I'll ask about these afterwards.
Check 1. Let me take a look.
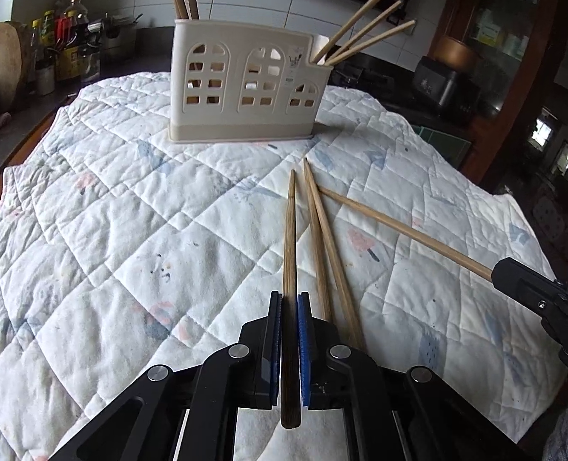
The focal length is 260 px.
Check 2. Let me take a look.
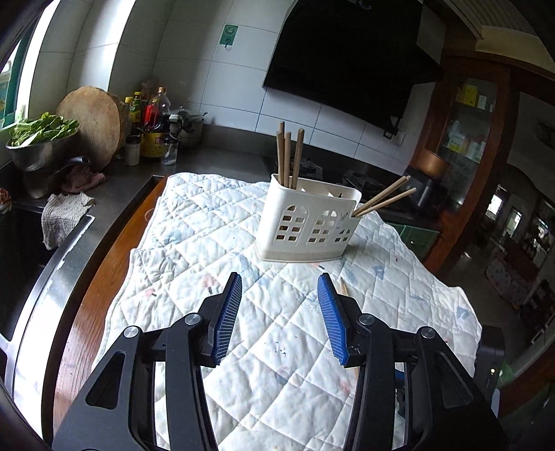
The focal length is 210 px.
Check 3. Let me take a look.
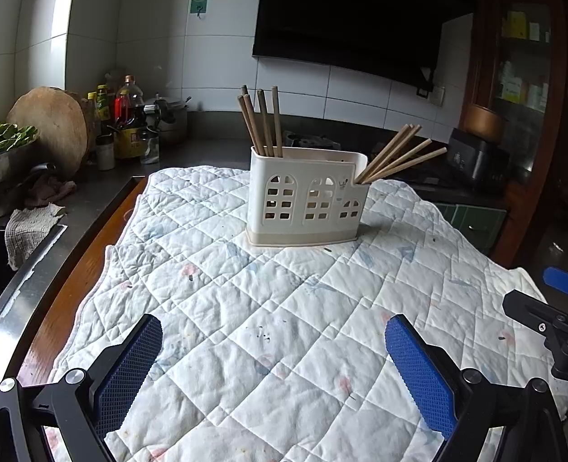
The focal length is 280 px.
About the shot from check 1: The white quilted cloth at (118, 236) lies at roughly 17.1 cm from the camera.
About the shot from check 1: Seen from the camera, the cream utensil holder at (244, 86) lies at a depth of 25.3 cm.
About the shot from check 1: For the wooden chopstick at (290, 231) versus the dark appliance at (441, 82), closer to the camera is the wooden chopstick.
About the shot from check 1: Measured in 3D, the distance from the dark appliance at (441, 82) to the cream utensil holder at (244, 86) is 104.1 cm.
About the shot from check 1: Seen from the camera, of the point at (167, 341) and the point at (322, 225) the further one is the point at (322, 225).
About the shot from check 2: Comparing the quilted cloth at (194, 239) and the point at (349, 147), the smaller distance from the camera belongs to the quilted cloth at (194, 239).
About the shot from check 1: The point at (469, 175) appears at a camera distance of 103.6 cm.
